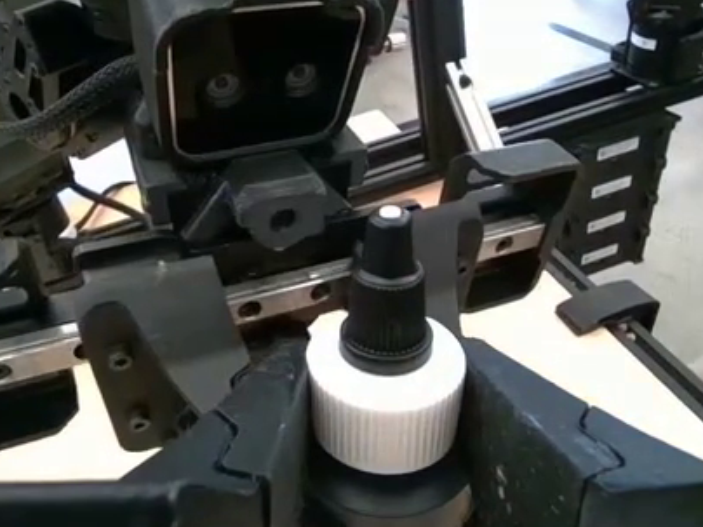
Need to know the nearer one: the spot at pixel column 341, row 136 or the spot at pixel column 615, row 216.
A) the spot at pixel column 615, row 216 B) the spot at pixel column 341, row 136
B
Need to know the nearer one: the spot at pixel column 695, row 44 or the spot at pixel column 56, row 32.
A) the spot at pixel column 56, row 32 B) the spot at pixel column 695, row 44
A
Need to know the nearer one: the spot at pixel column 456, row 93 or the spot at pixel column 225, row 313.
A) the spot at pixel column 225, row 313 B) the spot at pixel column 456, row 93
A
